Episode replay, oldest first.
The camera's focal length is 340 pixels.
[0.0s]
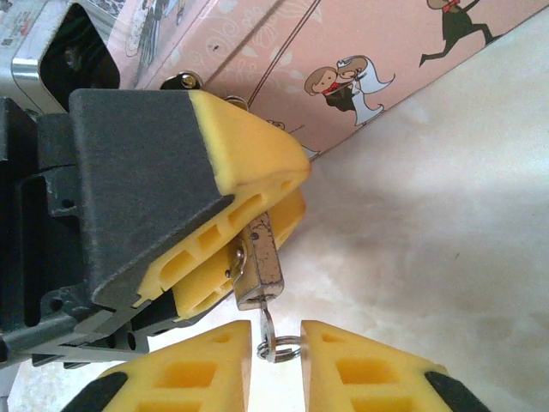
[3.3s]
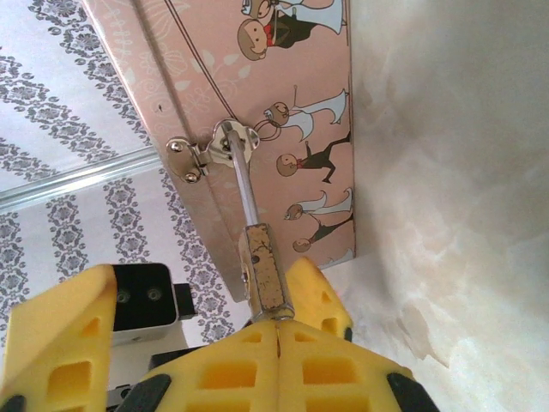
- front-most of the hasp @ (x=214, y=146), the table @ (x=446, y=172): the table
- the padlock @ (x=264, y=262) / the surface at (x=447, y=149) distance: 0.06m
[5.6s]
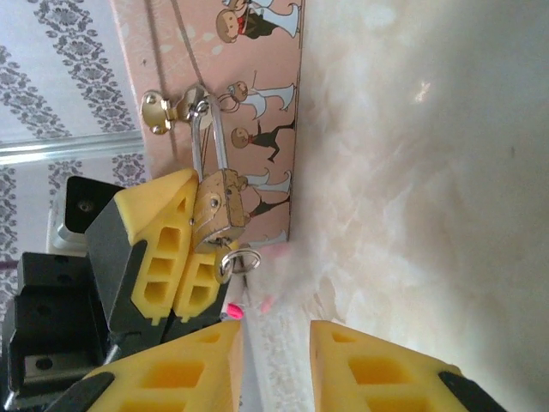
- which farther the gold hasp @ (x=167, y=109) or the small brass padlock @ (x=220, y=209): the gold hasp
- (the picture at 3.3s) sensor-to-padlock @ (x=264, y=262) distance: 0.10m
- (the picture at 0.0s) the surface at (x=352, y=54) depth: 0.12m
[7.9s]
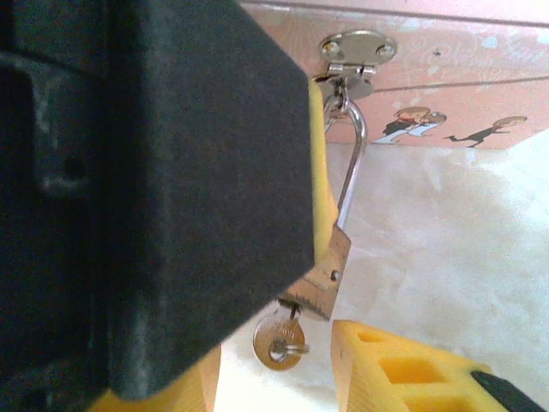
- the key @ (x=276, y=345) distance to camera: 0.09m
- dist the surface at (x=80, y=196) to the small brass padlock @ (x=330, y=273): 0.07m
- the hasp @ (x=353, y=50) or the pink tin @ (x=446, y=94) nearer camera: the hasp
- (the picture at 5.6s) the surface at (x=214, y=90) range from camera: 0.16m
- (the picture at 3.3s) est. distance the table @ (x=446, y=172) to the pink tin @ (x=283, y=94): 0.07m
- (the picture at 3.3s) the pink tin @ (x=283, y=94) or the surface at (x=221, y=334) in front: the pink tin @ (x=283, y=94)
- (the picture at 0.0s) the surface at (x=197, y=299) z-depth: 0.11m
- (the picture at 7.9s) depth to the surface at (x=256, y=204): 0.05m
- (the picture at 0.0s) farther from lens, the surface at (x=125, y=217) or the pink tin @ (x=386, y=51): the pink tin @ (x=386, y=51)
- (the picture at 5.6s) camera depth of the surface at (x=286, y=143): 0.20m
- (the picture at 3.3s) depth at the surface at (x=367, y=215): 0.17m
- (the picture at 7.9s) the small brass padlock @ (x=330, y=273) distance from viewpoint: 0.09m
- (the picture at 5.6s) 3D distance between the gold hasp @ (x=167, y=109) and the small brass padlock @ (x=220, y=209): 0.06m
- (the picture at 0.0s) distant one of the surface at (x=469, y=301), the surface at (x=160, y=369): the surface at (x=469, y=301)
